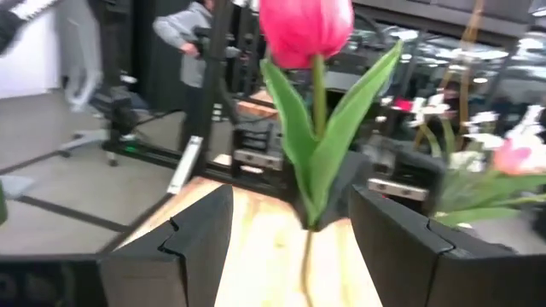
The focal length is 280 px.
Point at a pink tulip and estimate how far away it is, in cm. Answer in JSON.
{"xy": [305, 25], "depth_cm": 11.0}
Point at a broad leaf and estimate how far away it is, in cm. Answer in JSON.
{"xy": [455, 217], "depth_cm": 37.7}
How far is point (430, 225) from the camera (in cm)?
7.5
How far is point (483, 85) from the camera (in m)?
4.055
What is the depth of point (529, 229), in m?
2.835
